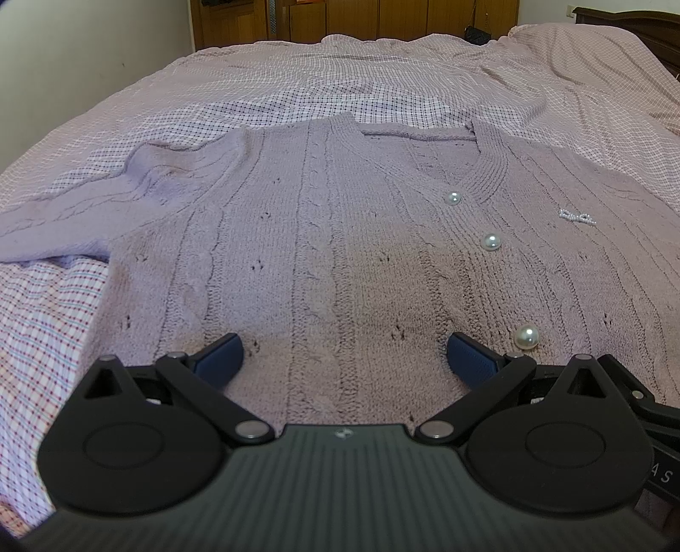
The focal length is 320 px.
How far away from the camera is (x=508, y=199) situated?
24.1 cm

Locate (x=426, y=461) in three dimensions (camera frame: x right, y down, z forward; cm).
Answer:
(1.6, 3.8, 5.1)

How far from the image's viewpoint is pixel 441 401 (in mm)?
123

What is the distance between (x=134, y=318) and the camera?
0.482 ft

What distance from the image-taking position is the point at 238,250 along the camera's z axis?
190 millimetres

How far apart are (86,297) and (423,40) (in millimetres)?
1645

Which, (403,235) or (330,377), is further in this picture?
(403,235)

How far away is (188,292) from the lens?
0.536 feet

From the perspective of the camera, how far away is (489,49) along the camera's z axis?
1037 mm

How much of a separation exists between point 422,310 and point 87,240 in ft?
0.850

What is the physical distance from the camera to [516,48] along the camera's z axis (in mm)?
1021

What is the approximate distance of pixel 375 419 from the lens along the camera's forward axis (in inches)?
4.66

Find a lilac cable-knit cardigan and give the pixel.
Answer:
(323, 237)

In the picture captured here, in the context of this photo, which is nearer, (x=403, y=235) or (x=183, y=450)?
(x=183, y=450)

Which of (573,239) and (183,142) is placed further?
(183,142)

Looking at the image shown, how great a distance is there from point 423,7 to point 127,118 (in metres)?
2.655

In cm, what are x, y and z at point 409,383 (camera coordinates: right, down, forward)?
(2.9, 5.2, 13.0)

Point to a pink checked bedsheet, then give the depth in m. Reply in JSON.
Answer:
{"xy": [382, 75], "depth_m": 0.578}

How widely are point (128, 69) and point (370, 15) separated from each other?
196.6 cm
